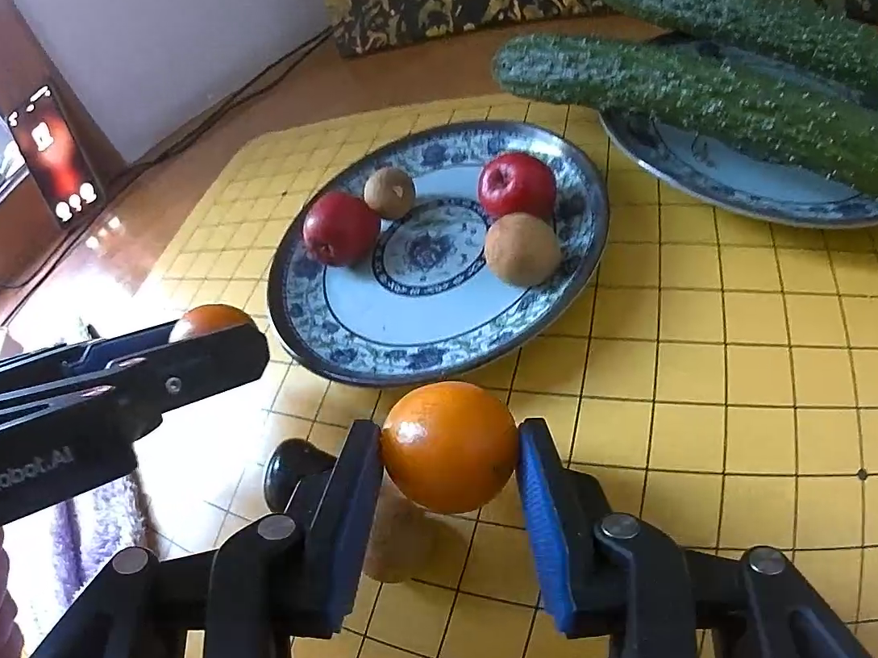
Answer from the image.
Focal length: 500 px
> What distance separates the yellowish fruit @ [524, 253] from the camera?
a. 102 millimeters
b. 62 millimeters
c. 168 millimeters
c.
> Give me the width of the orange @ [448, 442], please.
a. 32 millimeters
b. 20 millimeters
a.
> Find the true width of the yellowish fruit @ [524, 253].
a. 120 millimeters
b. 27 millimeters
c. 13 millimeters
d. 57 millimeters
b.
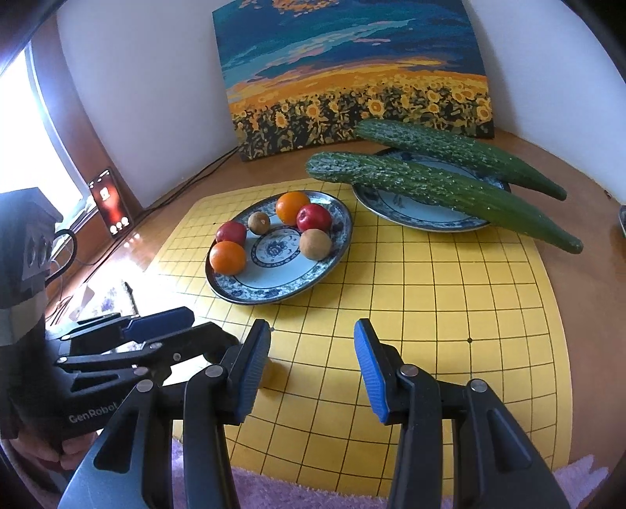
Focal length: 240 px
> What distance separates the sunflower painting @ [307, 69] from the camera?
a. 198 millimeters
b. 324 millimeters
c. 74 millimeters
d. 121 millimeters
b.
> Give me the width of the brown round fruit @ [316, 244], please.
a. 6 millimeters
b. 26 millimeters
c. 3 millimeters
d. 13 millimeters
b.
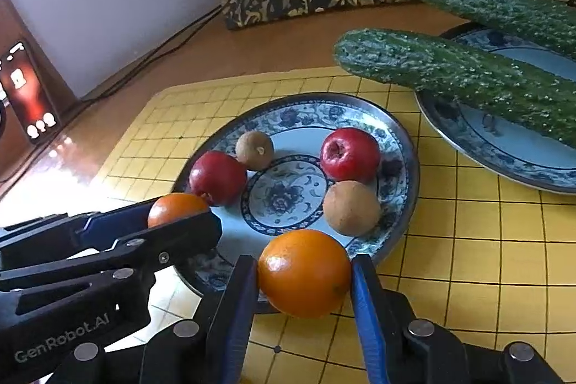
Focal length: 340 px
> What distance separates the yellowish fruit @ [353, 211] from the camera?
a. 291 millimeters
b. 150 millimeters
b.
